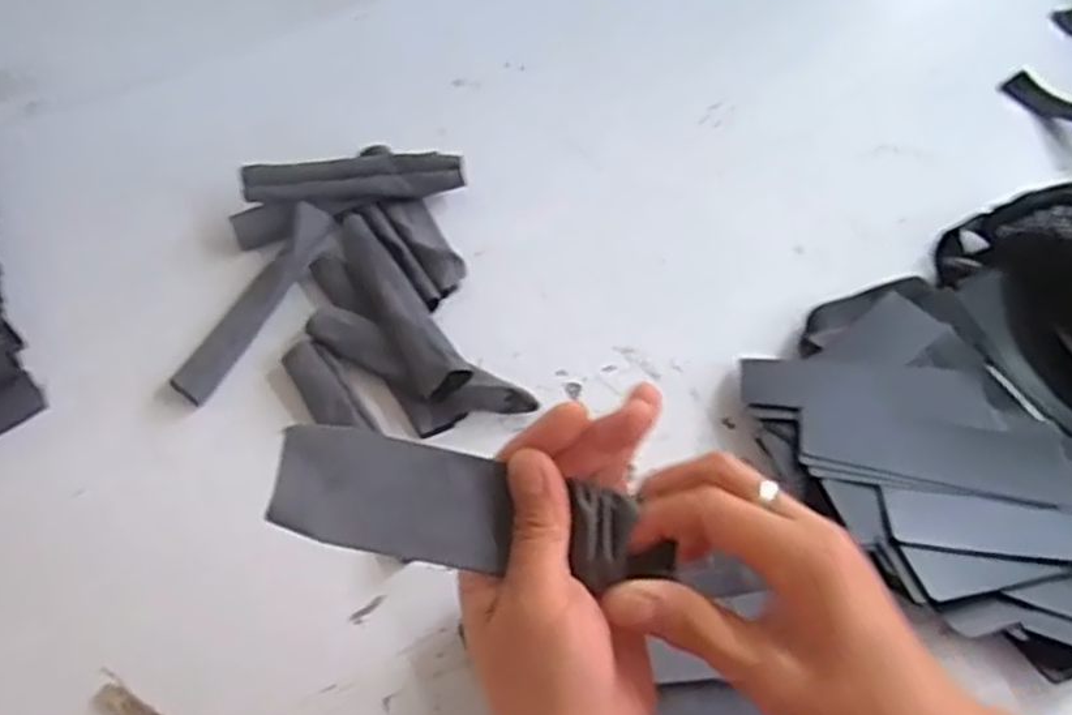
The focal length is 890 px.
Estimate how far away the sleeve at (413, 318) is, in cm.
67.8
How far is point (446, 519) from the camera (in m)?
0.337
